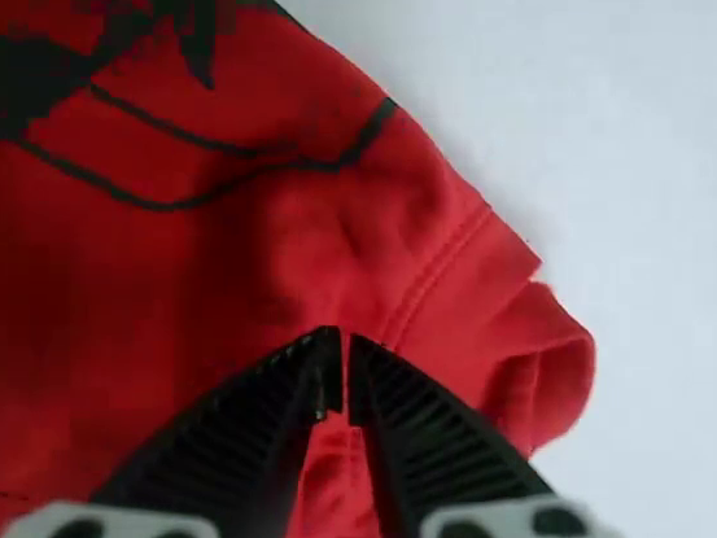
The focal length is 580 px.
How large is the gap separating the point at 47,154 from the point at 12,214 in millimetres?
16

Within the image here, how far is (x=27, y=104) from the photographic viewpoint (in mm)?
133

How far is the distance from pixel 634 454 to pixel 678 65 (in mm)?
126

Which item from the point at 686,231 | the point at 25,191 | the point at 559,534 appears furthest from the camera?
the point at 686,231

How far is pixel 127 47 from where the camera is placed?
0.445 ft

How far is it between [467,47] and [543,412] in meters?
0.106

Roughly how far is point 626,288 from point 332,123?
0.352 ft

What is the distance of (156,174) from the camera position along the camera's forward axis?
0.141 meters

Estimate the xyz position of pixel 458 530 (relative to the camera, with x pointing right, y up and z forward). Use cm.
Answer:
(1.3, -3.3, 7.4)

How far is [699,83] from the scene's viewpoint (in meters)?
0.173

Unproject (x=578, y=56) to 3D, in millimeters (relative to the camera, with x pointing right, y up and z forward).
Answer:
(63, 61, 165)

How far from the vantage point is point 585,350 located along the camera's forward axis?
167 millimetres

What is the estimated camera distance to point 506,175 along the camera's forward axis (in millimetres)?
168

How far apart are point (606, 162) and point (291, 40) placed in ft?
0.323

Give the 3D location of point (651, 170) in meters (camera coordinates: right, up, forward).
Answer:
(0.089, 0.030, 0.176)

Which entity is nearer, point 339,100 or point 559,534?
point 559,534

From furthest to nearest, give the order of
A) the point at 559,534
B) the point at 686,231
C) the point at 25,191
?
the point at 686,231
the point at 25,191
the point at 559,534

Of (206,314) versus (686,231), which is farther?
(686,231)

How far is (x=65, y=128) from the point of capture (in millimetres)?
136

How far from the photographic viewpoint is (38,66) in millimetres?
133

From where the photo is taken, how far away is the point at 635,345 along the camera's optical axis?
0.188m

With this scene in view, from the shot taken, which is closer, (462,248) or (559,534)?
(559,534)

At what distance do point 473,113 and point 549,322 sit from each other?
2.45 inches
